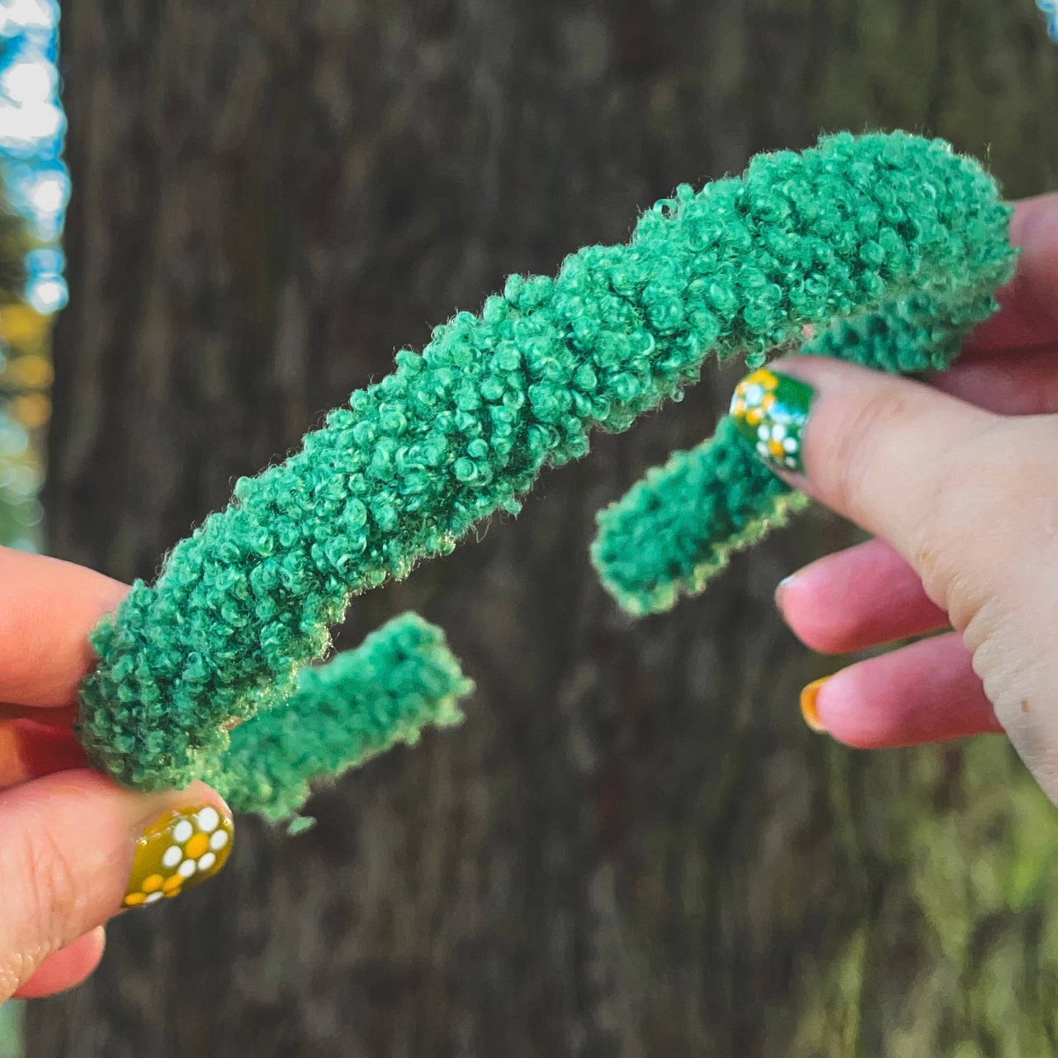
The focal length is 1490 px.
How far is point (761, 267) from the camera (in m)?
0.179
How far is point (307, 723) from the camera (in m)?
0.210
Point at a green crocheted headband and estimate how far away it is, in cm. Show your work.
Location: (510, 425)
Edges: (91, 748), (974, 164)
Size in the image = sqrt((974 - 91)^2 + (748 - 164)^2) = 1059 px
Actual size ≈ 12.8 cm
Depth = focal length * actual size / size in the image = 1490 * 12.8 / 1059 = 18.0 cm
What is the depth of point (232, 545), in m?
0.175
